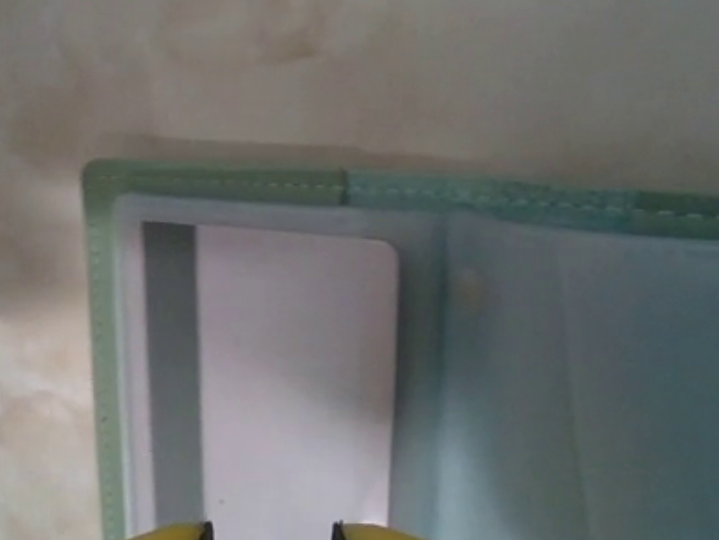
<question>does pixel 171,427 sit closer to the lens than pixel 33,149 does
True or false?</question>
<answer>true</answer>
<question>i need the depth for pixel 485,443</question>
<answer>about 105 millimeters</answer>
<question>How far away from the viewer does pixel 558,416 sit?</question>
<answer>about 102 millimeters</answer>
<question>How far back from the lens is pixel 131,56?</question>
<answer>about 136 millimeters</answer>
<question>From the camera, how far is pixel 118,59?</question>
<answer>about 138 millimeters</answer>
